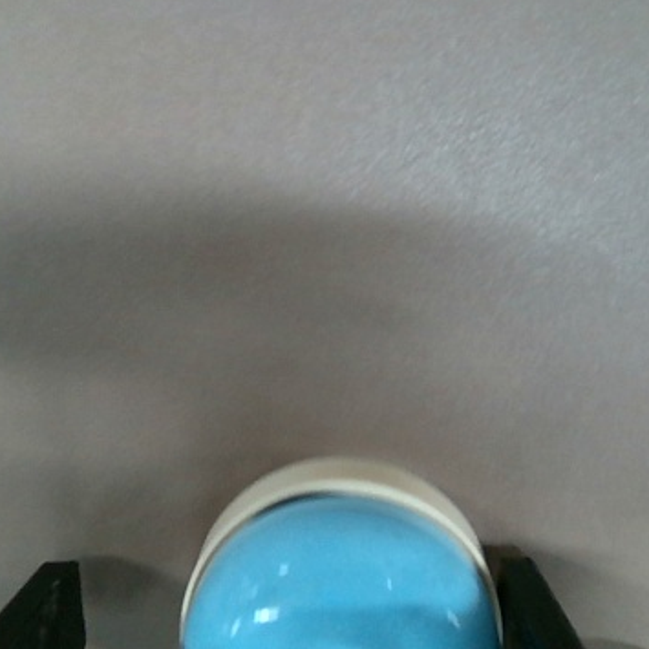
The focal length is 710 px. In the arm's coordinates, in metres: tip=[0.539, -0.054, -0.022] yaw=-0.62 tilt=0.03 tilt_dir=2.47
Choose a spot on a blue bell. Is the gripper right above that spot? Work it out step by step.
Blue bell: at (339, 627)
Going straight down, the gripper lands at: (288, 573)
Gap right in the image ≈ 0.013 m
Gap up in the image ≈ 0.012 m, ignoring height (the point only appears below the landing spot because of the viewpoint)
Image right, in the arm's axes = (cos(yaw), sin(yaw)) = (cos(-0.62), sin(-0.62)) = (0.814, -0.581)
Image up, in the arm's axes = (-sin(yaw), cos(yaw)) = (0.581, 0.814)
Move = gap right × image right + gap up × image up = 0.013 × (0.814, -0.581) + 0.012 × (0.581, 0.814) = (0.018, 0.002) m
Target = tip + move = (0.539, -0.054) + (0.018, 0.002) = (0.557, -0.052) m
Length of the move = √(0.018² + 0.002²) = 0.018 m
Lined up (within 0.02 m)? 0.018 < 0.02, so yes
